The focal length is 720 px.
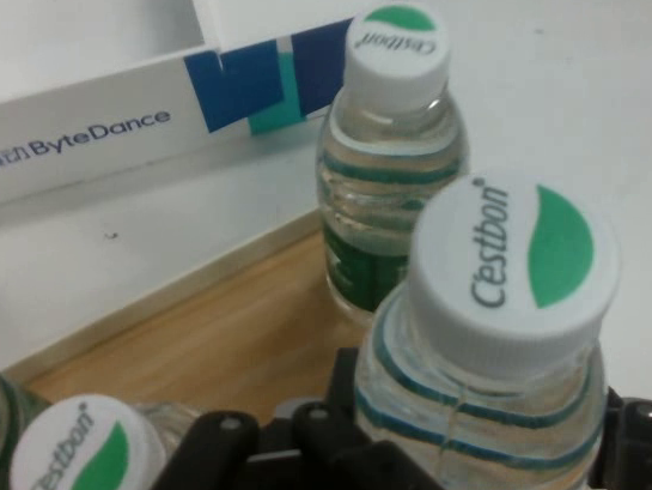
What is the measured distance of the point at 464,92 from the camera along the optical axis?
17.42 inches

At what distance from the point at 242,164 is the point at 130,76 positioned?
0.087 metres

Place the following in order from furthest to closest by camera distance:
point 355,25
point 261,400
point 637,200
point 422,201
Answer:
point 637,200
point 261,400
point 422,201
point 355,25

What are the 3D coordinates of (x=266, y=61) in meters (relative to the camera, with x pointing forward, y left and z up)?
(0.383, 0.031, 0.096)

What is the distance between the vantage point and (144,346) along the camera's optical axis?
1.233 feet

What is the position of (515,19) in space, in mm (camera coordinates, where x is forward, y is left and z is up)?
(466, -121, 144)

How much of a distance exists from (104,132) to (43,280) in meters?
0.088

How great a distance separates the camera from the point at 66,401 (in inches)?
6.79

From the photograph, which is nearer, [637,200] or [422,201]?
[422,201]

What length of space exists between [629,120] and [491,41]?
9.8 centimetres

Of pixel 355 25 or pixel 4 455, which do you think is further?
pixel 4 455

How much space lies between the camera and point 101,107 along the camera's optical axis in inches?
14.89

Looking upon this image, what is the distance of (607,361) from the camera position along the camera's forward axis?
1.192ft

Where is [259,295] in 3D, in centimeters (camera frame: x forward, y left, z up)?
(38.5, 3.6, -2.7)

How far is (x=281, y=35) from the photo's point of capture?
14.61 inches

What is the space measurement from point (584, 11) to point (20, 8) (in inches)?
14.53

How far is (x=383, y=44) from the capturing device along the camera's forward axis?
0.220m

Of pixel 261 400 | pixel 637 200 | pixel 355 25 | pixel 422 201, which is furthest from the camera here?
pixel 637 200

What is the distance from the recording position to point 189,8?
481mm

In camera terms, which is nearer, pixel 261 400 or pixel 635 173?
pixel 261 400

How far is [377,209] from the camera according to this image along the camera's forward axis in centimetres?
26.5

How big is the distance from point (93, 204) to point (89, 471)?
0.279m

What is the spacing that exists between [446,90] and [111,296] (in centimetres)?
23.4
